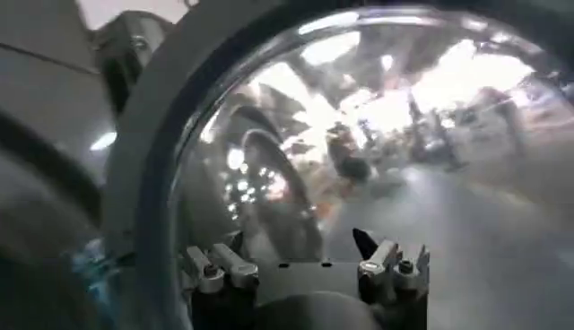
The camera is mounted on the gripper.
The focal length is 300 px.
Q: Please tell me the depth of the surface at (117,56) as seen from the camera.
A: 0.539 m.
